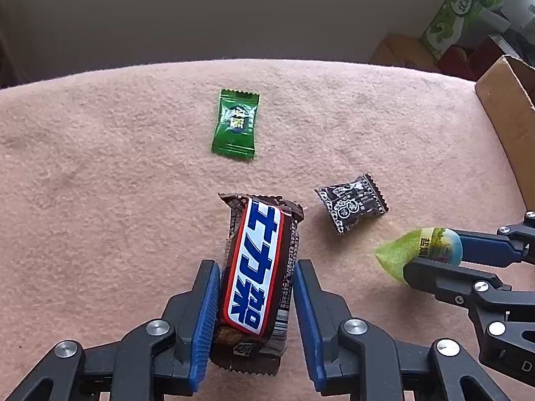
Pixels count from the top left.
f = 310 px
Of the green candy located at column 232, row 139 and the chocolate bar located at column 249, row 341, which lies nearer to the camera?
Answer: chocolate bar
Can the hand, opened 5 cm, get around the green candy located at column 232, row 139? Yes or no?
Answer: yes
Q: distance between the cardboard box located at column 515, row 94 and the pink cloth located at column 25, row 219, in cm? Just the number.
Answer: 41.3
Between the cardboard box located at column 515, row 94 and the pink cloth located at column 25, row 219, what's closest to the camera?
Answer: pink cloth
